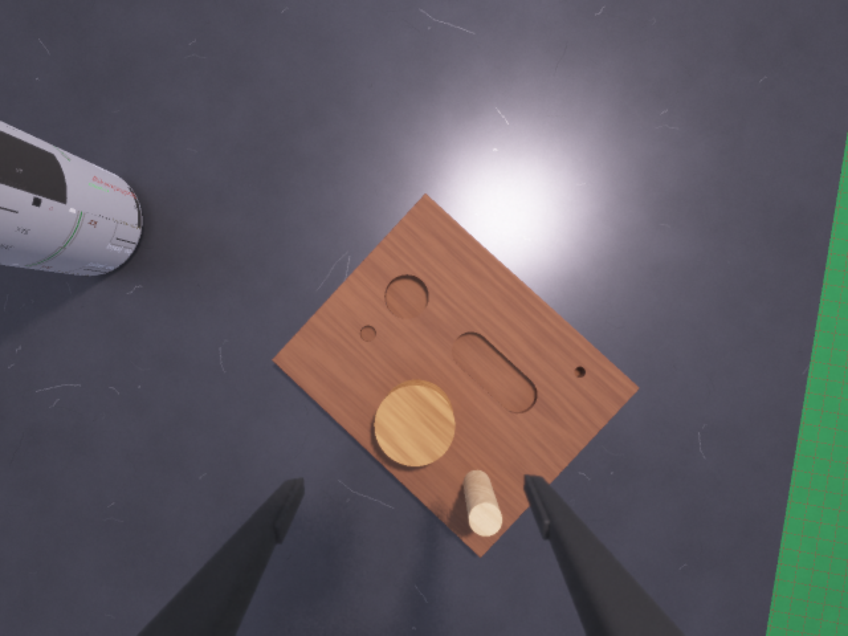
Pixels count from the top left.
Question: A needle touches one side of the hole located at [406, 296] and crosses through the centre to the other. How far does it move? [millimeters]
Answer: 25

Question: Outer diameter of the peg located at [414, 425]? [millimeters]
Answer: 41

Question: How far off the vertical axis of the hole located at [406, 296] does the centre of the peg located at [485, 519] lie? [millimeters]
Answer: 113

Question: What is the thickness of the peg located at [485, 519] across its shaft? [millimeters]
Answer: 15

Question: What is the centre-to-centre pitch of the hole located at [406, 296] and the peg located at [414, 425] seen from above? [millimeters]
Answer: 68

